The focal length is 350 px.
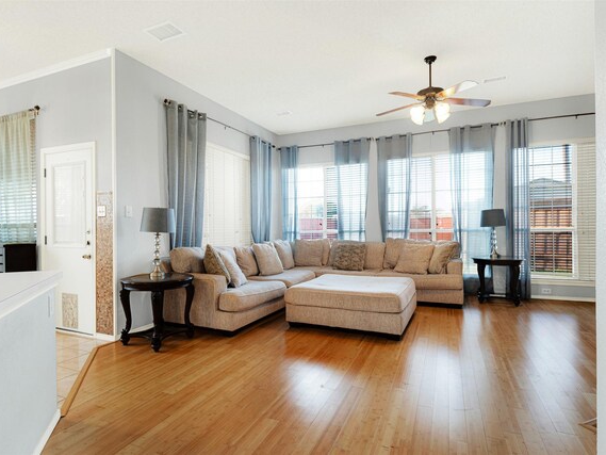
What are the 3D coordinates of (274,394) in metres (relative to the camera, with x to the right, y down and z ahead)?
(-0.20, 1.16, 2.41)

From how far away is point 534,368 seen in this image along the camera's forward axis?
288cm

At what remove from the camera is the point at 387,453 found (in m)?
1.78

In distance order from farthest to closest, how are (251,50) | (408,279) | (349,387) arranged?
(408,279)
(251,50)
(349,387)

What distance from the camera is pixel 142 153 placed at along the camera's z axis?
12.7 ft

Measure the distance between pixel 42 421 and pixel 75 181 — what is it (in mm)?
2840

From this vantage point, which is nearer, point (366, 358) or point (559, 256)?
point (366, 358)

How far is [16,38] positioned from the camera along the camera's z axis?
327 centimetres

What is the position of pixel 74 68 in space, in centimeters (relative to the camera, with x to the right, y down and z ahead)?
(-256, -177, 380)

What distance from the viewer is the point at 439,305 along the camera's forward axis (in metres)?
5.13

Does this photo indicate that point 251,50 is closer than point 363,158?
Yes

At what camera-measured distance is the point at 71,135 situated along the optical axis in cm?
383

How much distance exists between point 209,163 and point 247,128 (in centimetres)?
129

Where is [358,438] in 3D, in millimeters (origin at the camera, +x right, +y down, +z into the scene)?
(300, 1149, 1901)

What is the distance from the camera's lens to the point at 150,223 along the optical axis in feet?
11.4

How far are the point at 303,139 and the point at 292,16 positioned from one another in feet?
12.8

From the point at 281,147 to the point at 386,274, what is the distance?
3362 millimetres

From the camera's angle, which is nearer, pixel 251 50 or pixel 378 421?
pixel 378 421

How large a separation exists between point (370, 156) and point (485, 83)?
7.16 feet

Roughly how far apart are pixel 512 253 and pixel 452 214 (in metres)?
1.05

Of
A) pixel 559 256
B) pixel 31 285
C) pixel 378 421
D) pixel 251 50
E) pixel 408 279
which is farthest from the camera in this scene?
pixel 559 256

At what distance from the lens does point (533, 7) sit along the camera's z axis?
302cm

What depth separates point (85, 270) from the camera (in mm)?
3748
